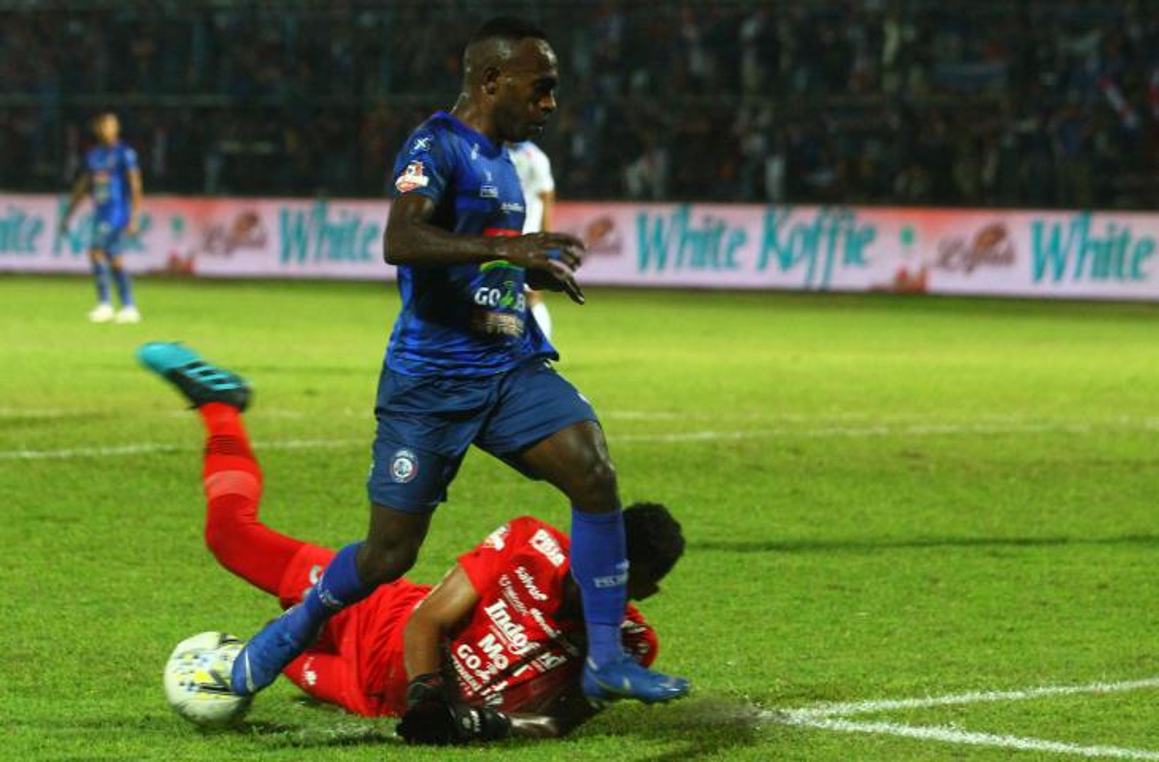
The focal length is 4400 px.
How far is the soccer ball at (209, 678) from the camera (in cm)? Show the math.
Edge pixels: (207, 631), (207, 727)
Physical span ≈ 24.7 cm
Span in the image = 727 - 631 = 96 px
Distance from the camera = focal length × physical span / span in the image = 4400 × 24.7 / 96 = 1132.1 cm
